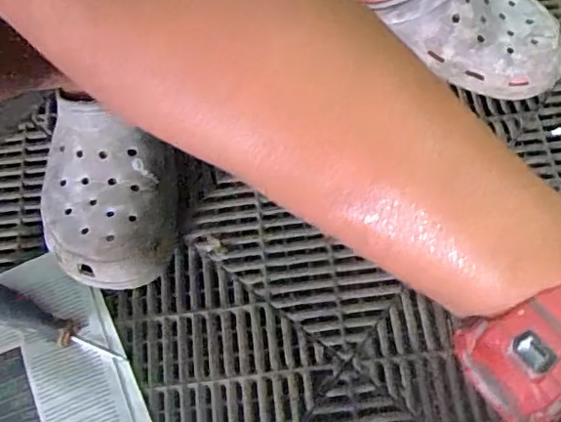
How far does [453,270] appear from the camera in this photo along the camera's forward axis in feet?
0.71

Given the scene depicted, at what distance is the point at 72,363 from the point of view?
499mm

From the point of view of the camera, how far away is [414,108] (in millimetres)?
212

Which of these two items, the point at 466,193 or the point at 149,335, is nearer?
the point at 466,193

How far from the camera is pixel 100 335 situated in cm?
51.0

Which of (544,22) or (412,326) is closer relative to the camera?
(412,326)

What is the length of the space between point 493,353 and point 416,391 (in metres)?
0.29

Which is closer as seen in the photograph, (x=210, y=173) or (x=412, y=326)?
(x=412, y=326)

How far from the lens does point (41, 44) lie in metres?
0.22

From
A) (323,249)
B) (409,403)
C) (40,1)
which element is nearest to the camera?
(40,1)

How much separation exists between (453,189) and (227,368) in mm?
343

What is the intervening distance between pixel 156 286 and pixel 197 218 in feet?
0.25

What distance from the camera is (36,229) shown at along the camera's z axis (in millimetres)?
563

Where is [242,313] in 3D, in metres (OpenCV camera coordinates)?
(-0.034, 0.092, 0.522)

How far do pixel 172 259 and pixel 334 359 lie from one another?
173mm

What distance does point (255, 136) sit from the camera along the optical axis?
0.21 meters

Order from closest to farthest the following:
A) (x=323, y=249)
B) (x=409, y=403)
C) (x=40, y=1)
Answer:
(x=40, y=1)
(x=409, y=403)
(x=323, y=249)

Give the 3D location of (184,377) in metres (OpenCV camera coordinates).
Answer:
(-0.081, 0.143, 0.497)

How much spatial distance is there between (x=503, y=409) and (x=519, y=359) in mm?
43

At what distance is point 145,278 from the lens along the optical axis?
50.7cm

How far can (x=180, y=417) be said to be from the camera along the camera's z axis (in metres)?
0.48

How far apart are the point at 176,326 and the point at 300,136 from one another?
13.76 inches

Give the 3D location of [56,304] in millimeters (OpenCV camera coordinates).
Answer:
(-198, 84, 519)
